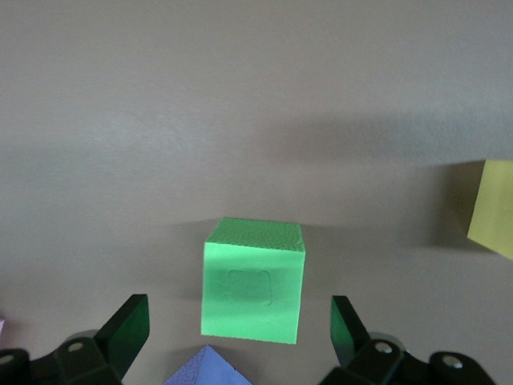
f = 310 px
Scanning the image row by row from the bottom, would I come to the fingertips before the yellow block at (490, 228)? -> yes
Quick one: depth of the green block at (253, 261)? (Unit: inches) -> ~7.3 inches
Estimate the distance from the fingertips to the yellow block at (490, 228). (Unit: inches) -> ~7.1 inches
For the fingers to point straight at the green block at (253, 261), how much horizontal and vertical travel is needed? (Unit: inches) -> right by 0.3 inches, then up by 0.8 inches
